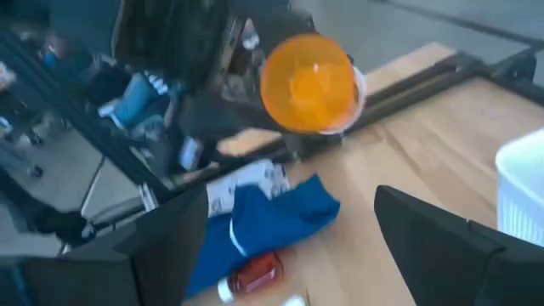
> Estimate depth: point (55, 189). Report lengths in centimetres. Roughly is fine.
298 centimetres
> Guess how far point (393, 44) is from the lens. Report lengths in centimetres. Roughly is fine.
253 centimetres
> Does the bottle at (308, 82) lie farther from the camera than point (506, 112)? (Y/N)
N
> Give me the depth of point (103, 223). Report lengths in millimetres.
686 millimetres
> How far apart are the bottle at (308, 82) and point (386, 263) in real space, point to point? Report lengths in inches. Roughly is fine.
14 inches
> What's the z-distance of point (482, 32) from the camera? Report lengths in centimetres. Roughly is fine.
214 centimetres
